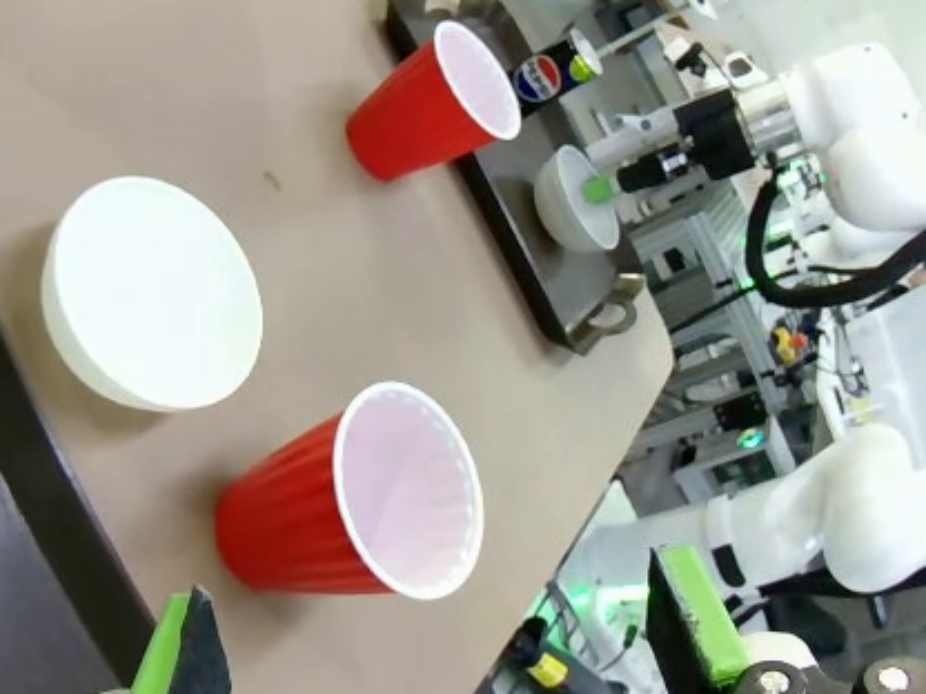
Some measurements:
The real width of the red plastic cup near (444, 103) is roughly 8 cm.
